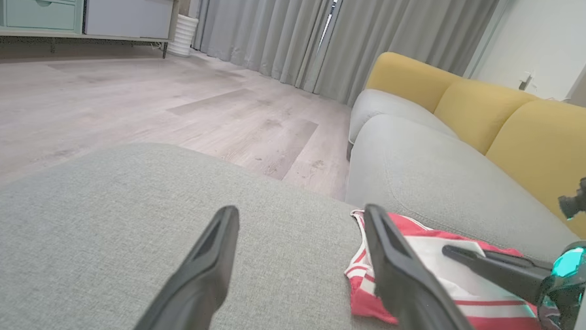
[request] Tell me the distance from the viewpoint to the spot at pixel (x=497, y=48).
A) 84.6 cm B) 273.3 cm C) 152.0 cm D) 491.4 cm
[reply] B
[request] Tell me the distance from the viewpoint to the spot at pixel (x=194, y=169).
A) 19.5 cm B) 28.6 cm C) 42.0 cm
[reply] C
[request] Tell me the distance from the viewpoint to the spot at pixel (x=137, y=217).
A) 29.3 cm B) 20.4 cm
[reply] A
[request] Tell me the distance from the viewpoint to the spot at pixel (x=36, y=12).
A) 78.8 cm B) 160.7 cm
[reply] B
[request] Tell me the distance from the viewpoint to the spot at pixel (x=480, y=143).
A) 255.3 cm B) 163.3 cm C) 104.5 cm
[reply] B
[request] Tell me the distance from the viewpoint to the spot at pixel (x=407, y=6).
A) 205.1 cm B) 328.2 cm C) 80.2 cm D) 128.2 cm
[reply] B
